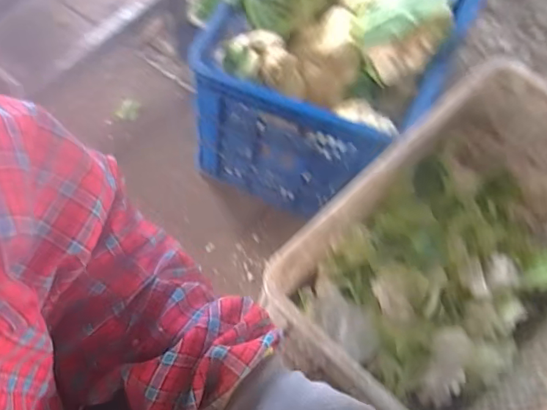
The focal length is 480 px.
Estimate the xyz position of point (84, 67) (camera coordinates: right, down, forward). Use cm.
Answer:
(-43.2, -31.0, 106.7)

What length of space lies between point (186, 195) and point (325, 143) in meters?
0.31

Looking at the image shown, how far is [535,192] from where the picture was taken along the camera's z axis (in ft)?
2.98

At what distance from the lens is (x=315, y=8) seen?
91.3 centimetres

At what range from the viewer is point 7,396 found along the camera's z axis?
8.68 inches

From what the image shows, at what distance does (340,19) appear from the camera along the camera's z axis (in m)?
0.87

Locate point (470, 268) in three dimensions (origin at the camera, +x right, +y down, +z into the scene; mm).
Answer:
(299, 108, 825)

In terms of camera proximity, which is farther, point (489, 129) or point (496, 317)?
point (489, 129)

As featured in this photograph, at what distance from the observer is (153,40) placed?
1.14 metres

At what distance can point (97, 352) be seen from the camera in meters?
0.31

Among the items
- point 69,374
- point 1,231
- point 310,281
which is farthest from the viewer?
point 310,281

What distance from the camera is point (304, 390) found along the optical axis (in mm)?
295

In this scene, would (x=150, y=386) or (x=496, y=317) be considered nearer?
(x=150, y=386)

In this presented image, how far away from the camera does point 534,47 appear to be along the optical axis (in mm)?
1290

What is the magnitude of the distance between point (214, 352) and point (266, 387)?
0.138 feet

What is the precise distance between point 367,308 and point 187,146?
0.47 metres

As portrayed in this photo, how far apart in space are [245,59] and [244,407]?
61.1cm

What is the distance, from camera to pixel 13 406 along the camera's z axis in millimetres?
226

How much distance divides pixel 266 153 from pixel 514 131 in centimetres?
39.6

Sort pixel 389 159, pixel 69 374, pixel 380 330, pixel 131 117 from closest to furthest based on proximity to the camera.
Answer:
pixel 69 374 → pixel 389 159 → pixel 380 330 → pixel 131 117

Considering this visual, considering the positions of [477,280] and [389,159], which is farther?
[477,280]

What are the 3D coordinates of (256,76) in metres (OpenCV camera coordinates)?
(-0.034, -0.195, 0.787)

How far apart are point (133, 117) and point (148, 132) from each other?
0.06 meters
